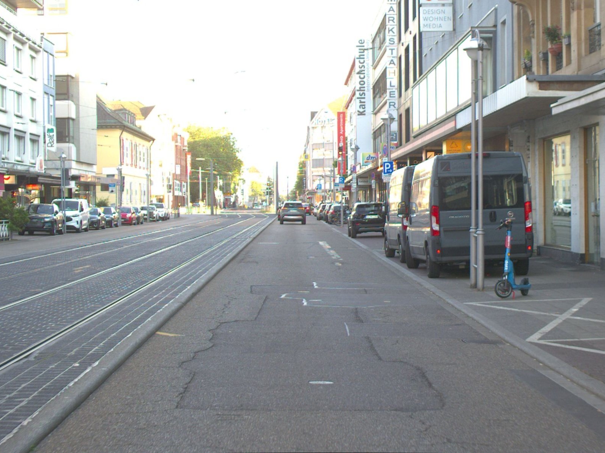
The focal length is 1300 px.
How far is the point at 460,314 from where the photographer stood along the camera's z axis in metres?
18.4

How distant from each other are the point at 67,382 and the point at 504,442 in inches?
153

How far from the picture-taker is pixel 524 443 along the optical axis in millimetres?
8278

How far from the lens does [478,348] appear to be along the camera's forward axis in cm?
1401

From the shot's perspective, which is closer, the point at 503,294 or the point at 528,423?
the point at 528,423

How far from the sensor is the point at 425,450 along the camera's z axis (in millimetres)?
8078

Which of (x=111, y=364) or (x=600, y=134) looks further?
(x=600, y=134)

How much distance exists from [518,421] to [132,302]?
1038 cm

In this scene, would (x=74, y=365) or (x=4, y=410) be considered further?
(x=74, y=365)

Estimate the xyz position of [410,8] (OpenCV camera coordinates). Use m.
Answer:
(6.52, -13.15, 78.41)

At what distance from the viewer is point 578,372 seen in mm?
11813

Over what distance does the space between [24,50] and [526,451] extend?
237 feet

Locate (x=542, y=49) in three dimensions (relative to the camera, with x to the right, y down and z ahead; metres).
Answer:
(6.86, -5.03, 36.94)

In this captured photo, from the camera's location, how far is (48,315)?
16.5m

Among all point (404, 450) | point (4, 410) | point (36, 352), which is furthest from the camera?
point (36, 352)

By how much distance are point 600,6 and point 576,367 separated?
1853 cm

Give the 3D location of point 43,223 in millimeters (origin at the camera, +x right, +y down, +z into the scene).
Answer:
(-13288, -139, 66750)

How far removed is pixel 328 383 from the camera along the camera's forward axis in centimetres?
1112

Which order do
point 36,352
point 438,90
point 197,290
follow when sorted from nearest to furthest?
1. point 36,352
2. point 197,290
3. point 438,90

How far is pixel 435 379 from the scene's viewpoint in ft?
37.8

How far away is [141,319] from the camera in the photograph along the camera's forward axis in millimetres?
15875

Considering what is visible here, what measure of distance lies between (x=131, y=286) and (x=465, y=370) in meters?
11.0

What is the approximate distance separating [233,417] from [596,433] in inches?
98.9
